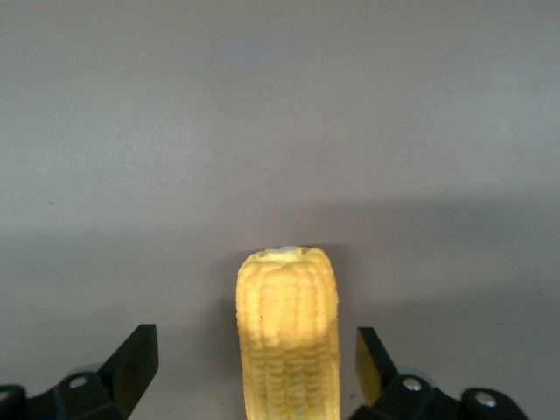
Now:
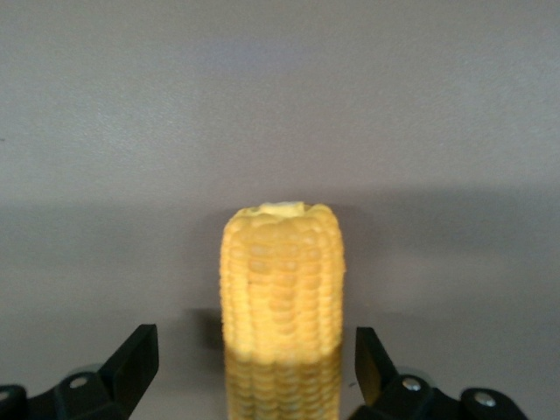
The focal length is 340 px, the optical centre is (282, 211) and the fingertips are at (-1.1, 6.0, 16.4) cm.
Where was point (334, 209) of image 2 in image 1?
[328, 248]
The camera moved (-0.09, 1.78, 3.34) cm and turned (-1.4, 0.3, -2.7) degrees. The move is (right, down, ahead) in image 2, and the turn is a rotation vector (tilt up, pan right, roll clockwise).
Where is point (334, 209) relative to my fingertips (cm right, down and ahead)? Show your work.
Match in image 1: (328, 248)
Lens distortion: small
With the camera's turn undone = (328, 248) rotated by (1.4, -0.3, 2.7) degrees = (324, 242)
Shift in y = 242 - 209 = 33 px
Pixels from centre = 242 - 211 = 31 px
Depth = (focal length * move down - pixels from centre * move ahead) / shift = (340 * 1.78 - 31 * 3.34) / 33 = (605.2 - 103.54) / 33 = 501.66 / 33 = 15.2 cm
Right of the camera = (x - centre x) * depth / focal length = (334 - 282) * 15.2 / 340 = 2.3 cm
Down from the camera = (y - centre y) * depth / focal length = (209 - 211) * 15.2 / 340 = -0.1 cm
Offset = (right, down, depth) - fingertips = (2.3, -0.1, 15.2) - (-1.1, 6.0, 16.4) = (3.4, -6.1, -1.2) cm
Would the fingertips close on that exact spot? no
